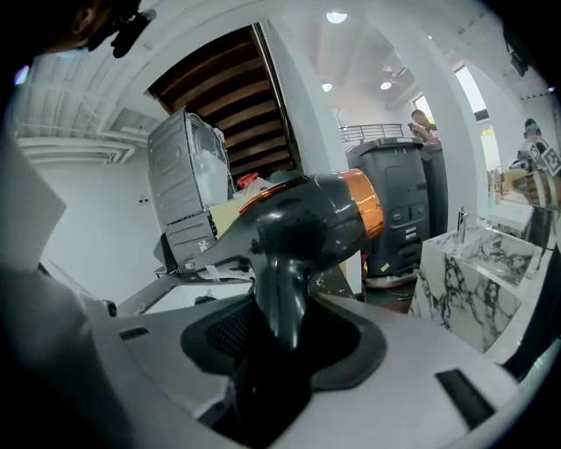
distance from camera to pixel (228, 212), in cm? 48.5
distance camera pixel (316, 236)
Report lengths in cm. 8.5
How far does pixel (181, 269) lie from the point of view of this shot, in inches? 37.9
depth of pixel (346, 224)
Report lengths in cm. 8.4
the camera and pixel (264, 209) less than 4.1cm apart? Nope
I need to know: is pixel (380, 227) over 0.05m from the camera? Yep
